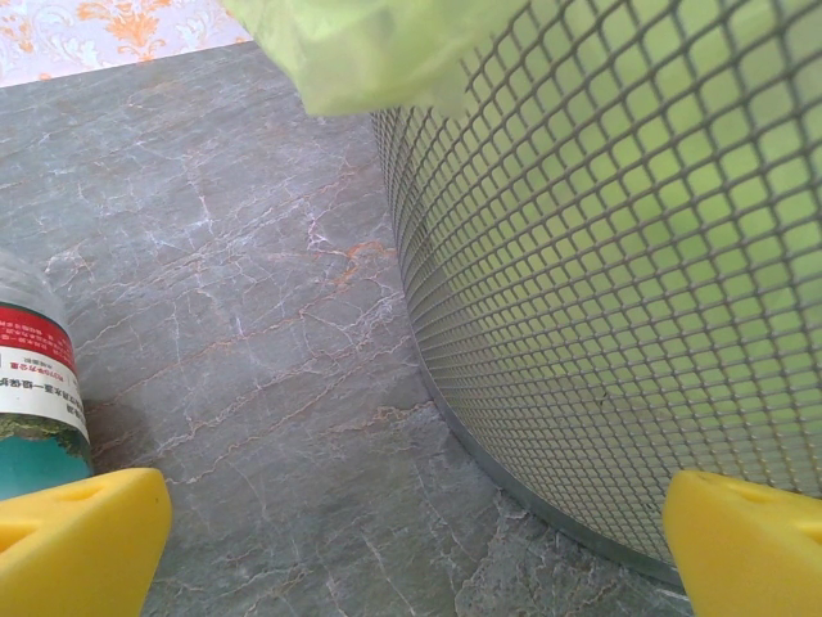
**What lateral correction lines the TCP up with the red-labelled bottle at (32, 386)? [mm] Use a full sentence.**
Lining my fingers up with the red-labelled bottle at (32, 386) takes a sideways move of 107 mm left.

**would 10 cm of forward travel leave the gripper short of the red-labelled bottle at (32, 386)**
no

